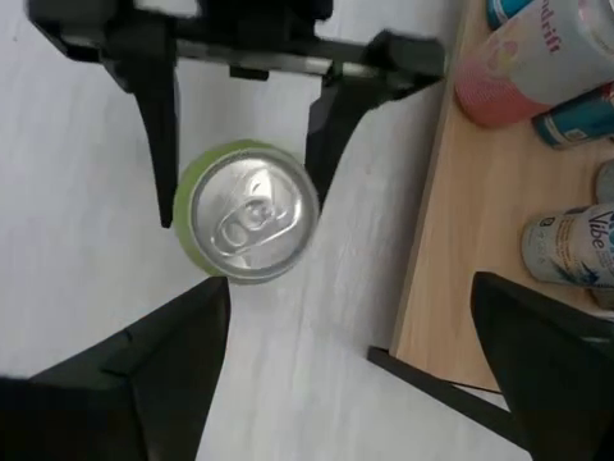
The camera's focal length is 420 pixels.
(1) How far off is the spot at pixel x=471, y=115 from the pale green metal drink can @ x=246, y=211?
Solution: 21.8 cm
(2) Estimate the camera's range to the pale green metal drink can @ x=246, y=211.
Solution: 18.1 cm
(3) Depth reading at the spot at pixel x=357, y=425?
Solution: 32.5 cm
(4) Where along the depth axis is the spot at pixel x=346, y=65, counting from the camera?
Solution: 20.1 cm
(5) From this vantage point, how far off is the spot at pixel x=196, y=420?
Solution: 8.3 cm
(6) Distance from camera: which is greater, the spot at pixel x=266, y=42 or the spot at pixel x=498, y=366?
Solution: the spot at pixel x=266, y=42
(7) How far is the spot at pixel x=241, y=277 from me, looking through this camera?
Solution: 17.9 cm
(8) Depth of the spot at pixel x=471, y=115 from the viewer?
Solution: 31.5 cm
